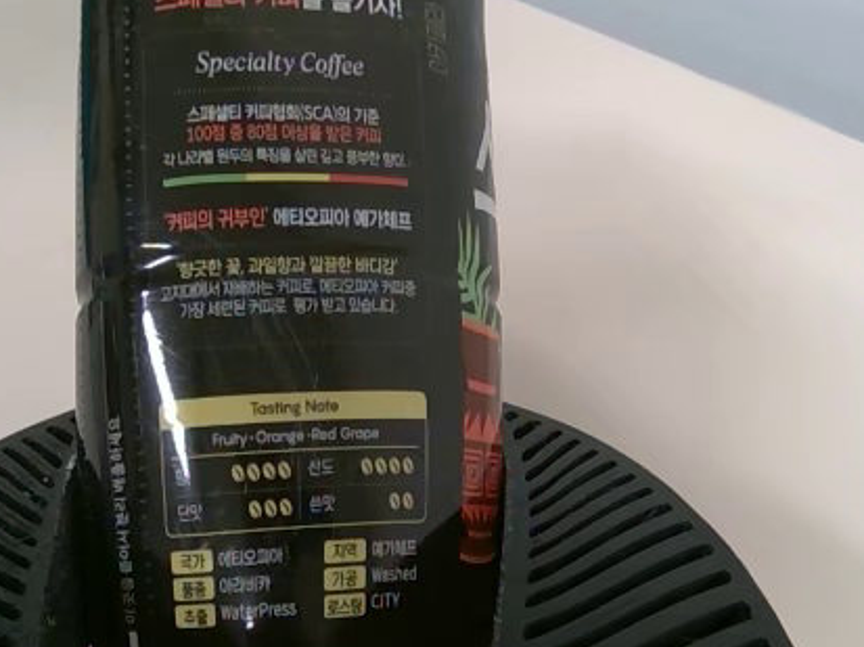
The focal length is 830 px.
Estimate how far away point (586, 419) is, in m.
0.227
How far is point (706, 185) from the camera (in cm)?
27.2
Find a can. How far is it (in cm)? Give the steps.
Position in the image: (289, 321)
Opposite edges: (78, 327), (498, 327)
Size in pixels = 498 - 78 = 420 px
True size ≈ 5.3 cm
Depth = focal length · true size / size in pixels = 830 · 5.3 / 420 = 10.5 cm
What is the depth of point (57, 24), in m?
0.336
